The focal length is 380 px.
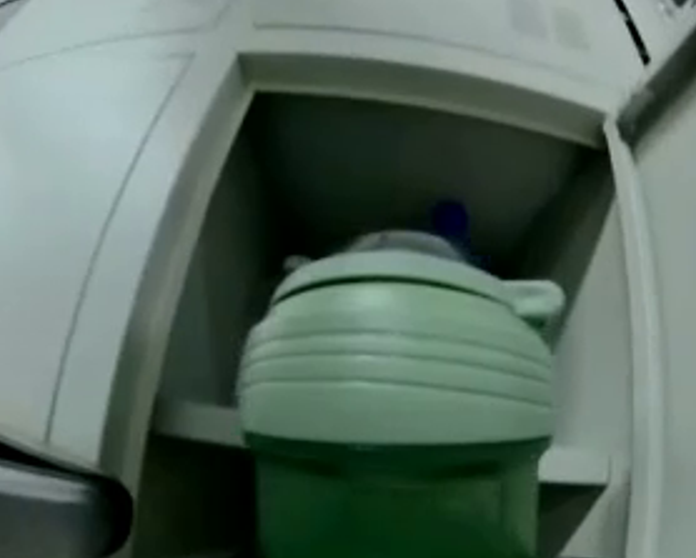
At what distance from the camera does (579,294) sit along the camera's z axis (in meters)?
0.259

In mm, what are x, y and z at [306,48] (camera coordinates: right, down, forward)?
(-28, -147, 235)

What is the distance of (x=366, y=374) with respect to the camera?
64 millimetres

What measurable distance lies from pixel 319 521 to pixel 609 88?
31.0 cm

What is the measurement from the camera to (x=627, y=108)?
0.641 feet

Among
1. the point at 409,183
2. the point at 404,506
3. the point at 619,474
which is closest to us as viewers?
the point at 404,506

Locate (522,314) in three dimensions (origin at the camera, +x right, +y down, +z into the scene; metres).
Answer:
(0.037, 0.007, 0.076)

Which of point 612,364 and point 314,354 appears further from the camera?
point 612,364

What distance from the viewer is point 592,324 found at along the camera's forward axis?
0.234m

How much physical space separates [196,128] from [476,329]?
0.660 feet

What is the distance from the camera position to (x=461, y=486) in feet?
0.196

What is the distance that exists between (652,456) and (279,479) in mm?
169

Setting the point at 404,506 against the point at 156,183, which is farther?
the point at 156,183

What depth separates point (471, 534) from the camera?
58 millimetres

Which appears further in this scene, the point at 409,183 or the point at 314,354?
the point at 409,183

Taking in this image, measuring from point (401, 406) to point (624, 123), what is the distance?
0.812 feet

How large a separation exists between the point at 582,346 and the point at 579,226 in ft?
0.331

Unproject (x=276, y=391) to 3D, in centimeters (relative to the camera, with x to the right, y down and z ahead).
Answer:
(-1.4, 2.1, 7.0)

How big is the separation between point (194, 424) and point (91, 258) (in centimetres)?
10.2

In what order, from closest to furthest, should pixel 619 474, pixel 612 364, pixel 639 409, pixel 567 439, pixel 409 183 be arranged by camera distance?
pixel 639 409, pixel 619 474, pixel 612 364, pixel 567 439, pixel 409 183

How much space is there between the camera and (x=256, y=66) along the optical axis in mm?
242

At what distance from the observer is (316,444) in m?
0.062

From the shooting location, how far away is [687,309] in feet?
0.450
